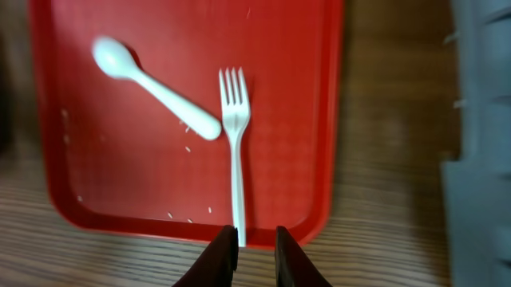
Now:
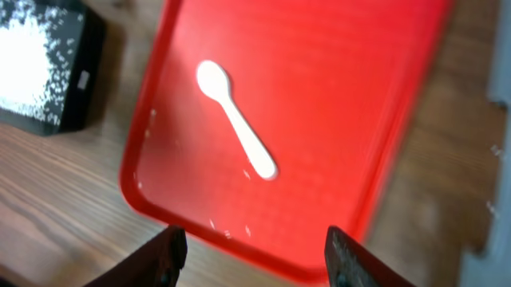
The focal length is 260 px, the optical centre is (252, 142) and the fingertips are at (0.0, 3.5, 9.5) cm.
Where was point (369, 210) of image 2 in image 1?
[329, 145]
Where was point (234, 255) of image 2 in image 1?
[204, 241]
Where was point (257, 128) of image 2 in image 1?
[183, 92]
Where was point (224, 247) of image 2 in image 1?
[190, 236]
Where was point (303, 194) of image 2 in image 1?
[255, 149]
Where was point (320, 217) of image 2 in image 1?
[281, 169]
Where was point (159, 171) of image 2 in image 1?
[95, 177]
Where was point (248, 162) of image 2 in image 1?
[187, 130]
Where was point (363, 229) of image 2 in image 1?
[329, 168]
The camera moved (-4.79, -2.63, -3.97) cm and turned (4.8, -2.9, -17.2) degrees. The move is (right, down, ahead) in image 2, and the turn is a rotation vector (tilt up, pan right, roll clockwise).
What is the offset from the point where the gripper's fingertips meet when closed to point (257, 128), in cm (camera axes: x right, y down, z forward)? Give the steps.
In image 1: (183, 92)
Lens distortion: small
Corrected for the turn = (183, 92) rotated by (-4.8, 2.9, 17.2) degrees = (212, 99)
Shift in x = 212 - 257 = -45 px
Pixels from centre = 212 - 252 = -40 px
Depth = (focal length · move right - pixels from centre · move ahead) / shift = (260 · (-4.79) - (-40) · (-3.97)) / (-45) = (-1245.4 - 158.8) / (-45) = -1404.2 / (-45) = 31.2 cm
Right of the camera = (x - centre x) · depth / focal length = (257 - 252) · 31.2 / 260 = 0.6 cm
Down from the camera = (y - centre y) · depth / focal length = (128 - 142) · 31.2 / 260 = -1.7 cm
Offset = (right, down, depth) - fingertips = (0.6, -1.7, 31.2) - (0.0, 3.5, 9.5) = (0.6, -5.2, 21.7) cm
Between the fingers? no
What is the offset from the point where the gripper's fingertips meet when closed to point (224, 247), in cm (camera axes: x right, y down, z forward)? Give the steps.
In image 1: (190, 236)
Lens distortion: small
Corrected for the turn = (190, 236) rotated by (-4.8, 2.9, 17.2) degrees = (173, 238)
Shift in x = 173 - 224 = -51 px
Pixels from centre = 173 - 252 = -79 px
Depth = (focal length · move right - pixels from centre · move ahead) / shift = (260 · (-4.79) - (-79) · (-3.97)) / (-51) = (-1245.4 - 313.63) / (-51) = -1559.03 / (-51) = 30.6 cm
Right of the camera = (x - centre x) · depth / focal length = (224 - 252) · 30.6 / 260 = -3.3 cm
Down from the camera = (y - centre y) · depth / focal length = (247 - 142) · 30.6 / 260 = 12.4 cm
Offset = (right, down, depth) - fingertips = (-3.3, 12.4, 30.6) - (0.0, 3.5, 9.5) = (-3.3, 8.9, 21.1) cm
Between the fingers? no
